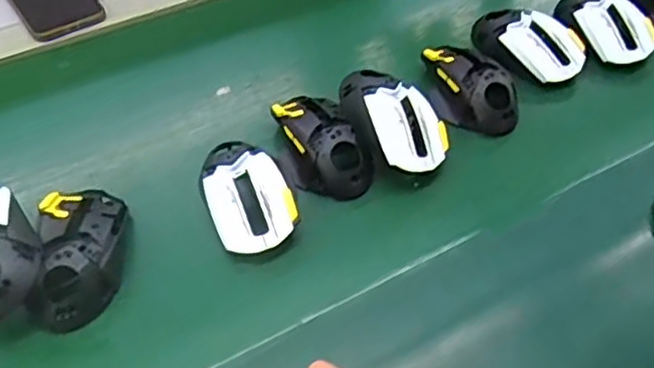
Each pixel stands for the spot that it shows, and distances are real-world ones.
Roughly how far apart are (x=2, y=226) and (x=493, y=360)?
0.351 metres

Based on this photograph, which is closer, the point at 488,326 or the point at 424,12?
the point at 488,326

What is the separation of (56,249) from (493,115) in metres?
0.377

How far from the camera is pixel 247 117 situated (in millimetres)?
609

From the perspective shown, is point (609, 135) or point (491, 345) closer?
point (491, 345)

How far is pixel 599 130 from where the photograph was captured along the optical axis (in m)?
0.621

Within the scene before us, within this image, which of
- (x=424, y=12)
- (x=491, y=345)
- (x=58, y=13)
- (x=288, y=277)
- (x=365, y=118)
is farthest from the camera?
(x=424, y=12)

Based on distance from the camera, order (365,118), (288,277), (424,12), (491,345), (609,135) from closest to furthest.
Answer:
(491,345), (288,277), (365,118), (609,135), (424,12)

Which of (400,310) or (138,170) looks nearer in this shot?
(400,310)

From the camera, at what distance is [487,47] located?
2.166ft

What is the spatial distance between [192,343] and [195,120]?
8.69 inches

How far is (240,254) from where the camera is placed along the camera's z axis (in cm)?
50.5

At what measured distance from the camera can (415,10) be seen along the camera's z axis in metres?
1.140

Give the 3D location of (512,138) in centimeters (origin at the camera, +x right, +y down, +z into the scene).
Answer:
(16.9, -4.2, 60.8)

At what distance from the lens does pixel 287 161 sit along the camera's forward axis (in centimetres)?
57.7

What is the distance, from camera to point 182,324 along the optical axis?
1.577 ft

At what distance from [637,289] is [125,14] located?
55.0cm

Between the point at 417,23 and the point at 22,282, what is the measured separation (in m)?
0.916

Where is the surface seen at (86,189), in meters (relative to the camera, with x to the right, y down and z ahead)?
(-0.199, 0.004, 0.551)

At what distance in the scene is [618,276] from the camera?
495mm

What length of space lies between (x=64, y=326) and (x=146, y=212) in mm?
108

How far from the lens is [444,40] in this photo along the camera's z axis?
1.187m

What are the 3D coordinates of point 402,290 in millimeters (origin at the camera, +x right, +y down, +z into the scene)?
(57, 80, 502)
